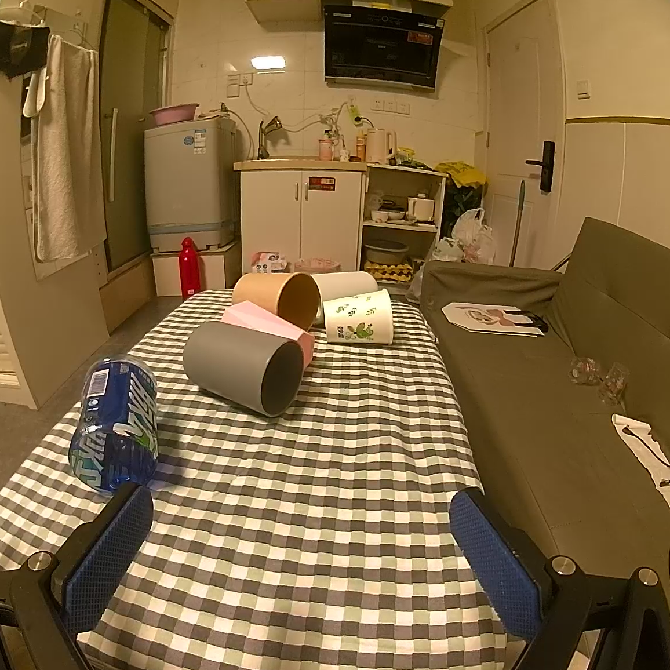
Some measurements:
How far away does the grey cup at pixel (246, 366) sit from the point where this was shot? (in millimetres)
294

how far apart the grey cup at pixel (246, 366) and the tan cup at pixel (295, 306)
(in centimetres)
20.7

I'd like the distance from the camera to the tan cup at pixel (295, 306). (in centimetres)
47.7

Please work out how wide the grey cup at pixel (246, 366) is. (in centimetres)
6.5

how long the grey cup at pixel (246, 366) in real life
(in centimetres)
11.7

